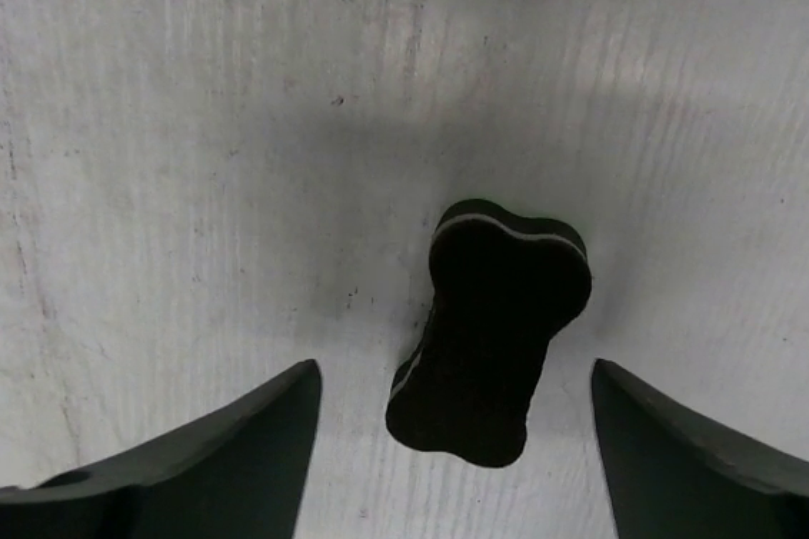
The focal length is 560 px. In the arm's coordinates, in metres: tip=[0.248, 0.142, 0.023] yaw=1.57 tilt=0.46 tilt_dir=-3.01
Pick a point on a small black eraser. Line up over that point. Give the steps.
Small black eraser: pixel (493, 330)
Going straight down, the gripper lands at: (453, 376)
Offset right in the picture ≈ 0.010 m
Offset up in the picture ≈ 0.016 m
Picture right, in the arm's axes = (cos(yaw), sin(yaw)) = (cos(1.57), sin(1.57)) = (0.001, 1.000)
Picture up, in the arm's axes = (-sin(yaw), cos(yaw)) = (-1.000, 0.001)
Move = offset right · picture right + offset up · picture up = 0.010 · (0.001, 1.000) + 0.016 · (-1.000, 0.001) = (-0.016, 0.010) m
Target = tip + move = (0.248, 0.142) + (-0.016, 0.010) = (0.232, 0.152) m
Length of the move = √((-0.016)² + 0.010²) = 0.019 m
Lined up before the move (within 0.02 m)? 0.019 < 0.02, so yes
